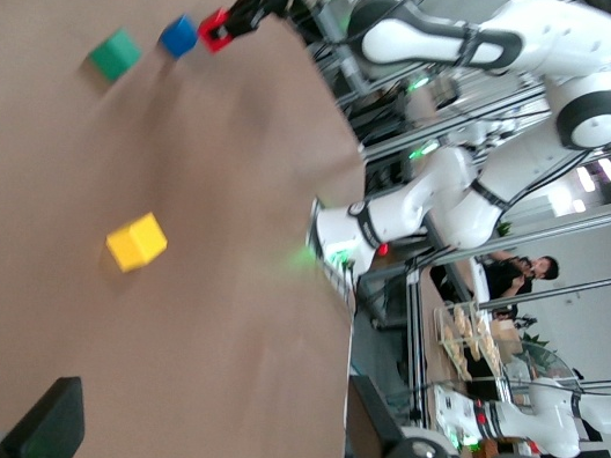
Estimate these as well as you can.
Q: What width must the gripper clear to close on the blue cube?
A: around 2.7 inches
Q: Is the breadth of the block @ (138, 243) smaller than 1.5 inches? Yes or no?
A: no
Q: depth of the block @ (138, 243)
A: around 22.7 inches
